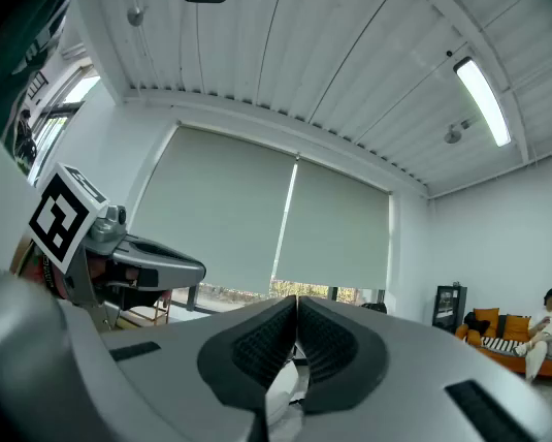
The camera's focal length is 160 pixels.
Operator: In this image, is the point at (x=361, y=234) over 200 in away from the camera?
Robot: No.
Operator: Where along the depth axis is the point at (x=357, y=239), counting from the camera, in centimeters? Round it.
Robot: 221 cm.
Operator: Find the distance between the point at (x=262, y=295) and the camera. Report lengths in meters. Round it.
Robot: 1.99 m.
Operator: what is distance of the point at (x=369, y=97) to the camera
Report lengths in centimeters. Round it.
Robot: 136 cm.
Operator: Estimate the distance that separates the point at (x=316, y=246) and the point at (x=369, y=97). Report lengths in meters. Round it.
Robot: 2.05 m.
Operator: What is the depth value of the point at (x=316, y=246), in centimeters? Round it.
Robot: 205 cm.
